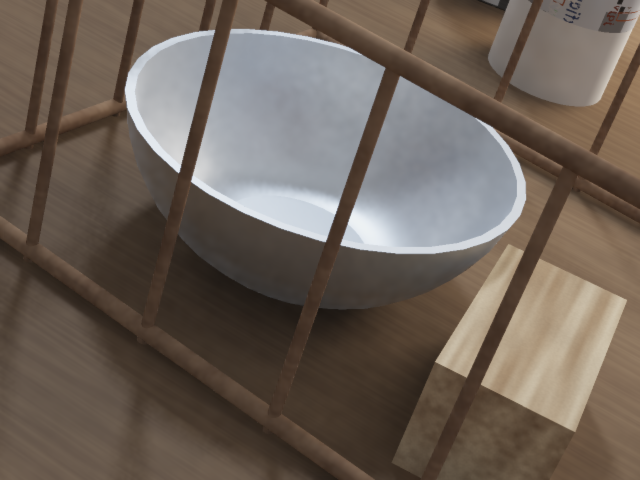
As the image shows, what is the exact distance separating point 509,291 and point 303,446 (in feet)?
0.274

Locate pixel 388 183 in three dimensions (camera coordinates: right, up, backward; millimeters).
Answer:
(25, 21, -442)

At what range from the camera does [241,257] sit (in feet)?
1.151

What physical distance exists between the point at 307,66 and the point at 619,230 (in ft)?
0.488

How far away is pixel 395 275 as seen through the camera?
350mm

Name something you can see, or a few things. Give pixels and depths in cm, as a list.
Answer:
- block (518,379): 32.6 cm

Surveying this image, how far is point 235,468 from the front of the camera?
32.4 centimetres

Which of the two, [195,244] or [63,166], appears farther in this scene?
[63,166]

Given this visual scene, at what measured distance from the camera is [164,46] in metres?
0.406

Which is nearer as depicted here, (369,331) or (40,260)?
(40,260)

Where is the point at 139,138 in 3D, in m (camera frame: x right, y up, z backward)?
(-0.053, 0.030, -0.358)

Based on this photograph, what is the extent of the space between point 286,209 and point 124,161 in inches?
2.39

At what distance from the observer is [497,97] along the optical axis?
51.8cm

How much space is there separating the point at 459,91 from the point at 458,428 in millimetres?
87

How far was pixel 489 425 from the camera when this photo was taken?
0.324m

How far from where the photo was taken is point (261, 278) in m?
0.357

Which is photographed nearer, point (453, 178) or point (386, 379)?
point (386, 379)

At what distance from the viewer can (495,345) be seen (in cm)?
28.7
